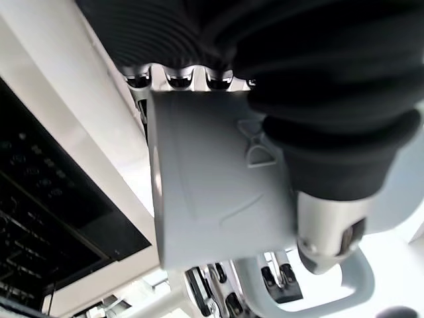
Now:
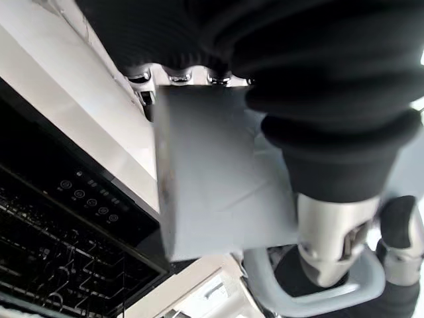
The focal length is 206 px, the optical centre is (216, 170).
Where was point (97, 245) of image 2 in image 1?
[37, 219]
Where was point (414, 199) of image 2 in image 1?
hidden
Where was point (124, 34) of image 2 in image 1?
on the gripper
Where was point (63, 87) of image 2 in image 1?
[23, 44]
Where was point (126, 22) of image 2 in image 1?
on the gripper
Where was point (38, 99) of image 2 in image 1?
out of view
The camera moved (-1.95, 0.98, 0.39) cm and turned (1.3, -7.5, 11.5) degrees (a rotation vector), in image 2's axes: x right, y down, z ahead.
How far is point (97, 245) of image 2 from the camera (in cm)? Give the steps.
Same point in image 1: (37, 219)
Lens distortion: small
Corrected for the turn = (37, 219) rotated by (-1.3, 7.5, -11.5) degrees = (91, 248)
Disparity in x = 91 − 97 = -6 px, too small to triangulate
Estimated depth ≈ 43.4 cm
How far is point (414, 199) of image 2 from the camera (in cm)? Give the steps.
Same point in image 1: hidden, so can't triangulate
Estimated depth ≈ 17.2 cm
